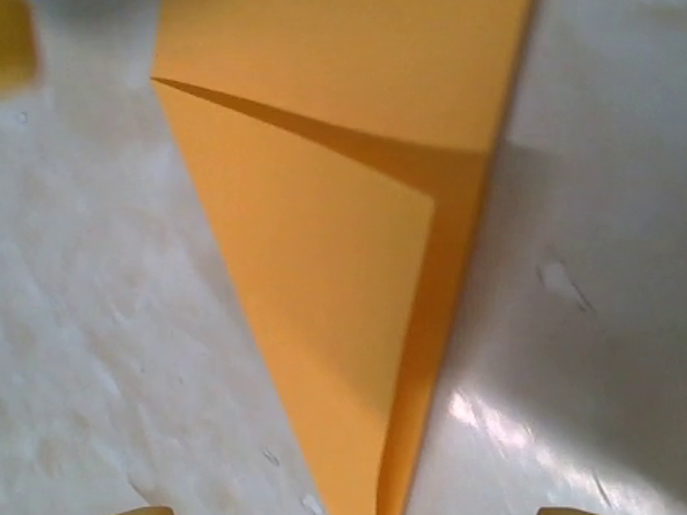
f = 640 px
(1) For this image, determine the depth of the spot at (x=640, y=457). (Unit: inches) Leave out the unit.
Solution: 4.1
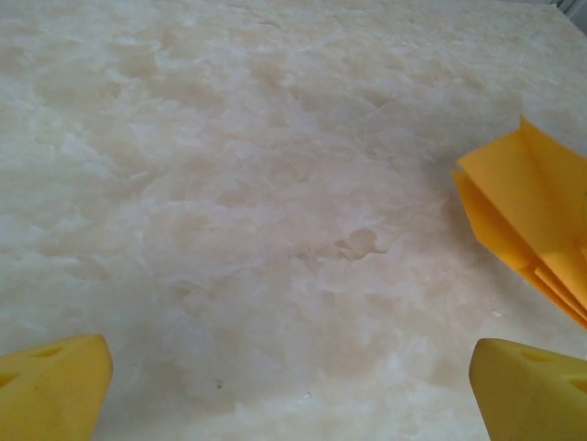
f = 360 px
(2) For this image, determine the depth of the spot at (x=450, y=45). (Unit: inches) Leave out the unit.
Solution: 20.3
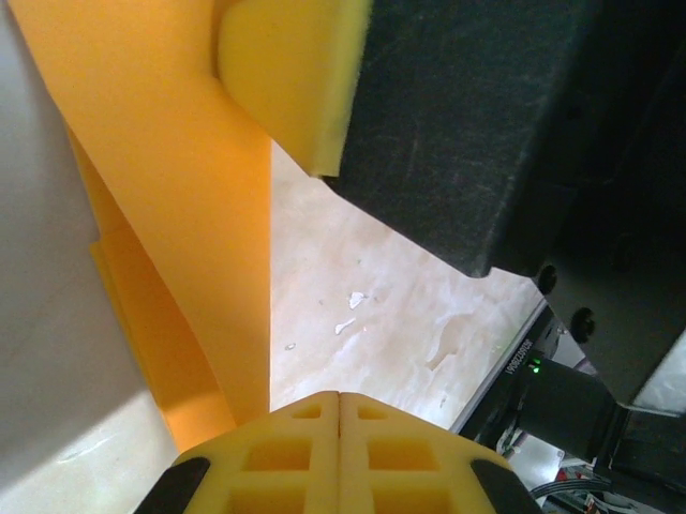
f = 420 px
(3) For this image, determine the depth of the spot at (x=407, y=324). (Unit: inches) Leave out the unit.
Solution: 7.3
